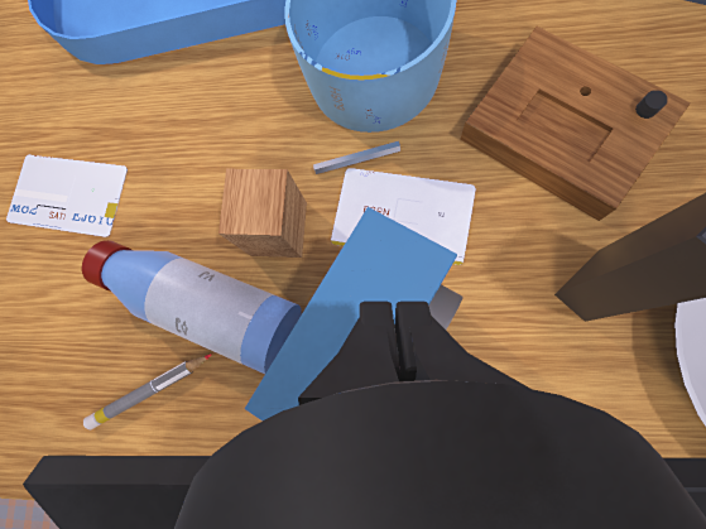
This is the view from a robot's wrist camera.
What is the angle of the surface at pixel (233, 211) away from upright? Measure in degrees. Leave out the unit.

90

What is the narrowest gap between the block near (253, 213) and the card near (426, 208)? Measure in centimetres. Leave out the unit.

2

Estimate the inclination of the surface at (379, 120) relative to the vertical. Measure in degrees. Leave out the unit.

5

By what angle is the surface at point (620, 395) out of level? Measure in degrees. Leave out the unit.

0

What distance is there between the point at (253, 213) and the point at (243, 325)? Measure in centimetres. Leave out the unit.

6

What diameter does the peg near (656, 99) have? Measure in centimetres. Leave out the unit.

1

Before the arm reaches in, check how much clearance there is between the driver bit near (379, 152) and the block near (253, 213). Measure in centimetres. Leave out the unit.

2

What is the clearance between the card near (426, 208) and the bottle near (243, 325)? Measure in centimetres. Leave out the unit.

5

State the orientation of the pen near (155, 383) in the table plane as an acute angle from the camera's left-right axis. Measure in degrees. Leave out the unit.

29

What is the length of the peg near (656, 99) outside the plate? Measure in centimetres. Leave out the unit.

1

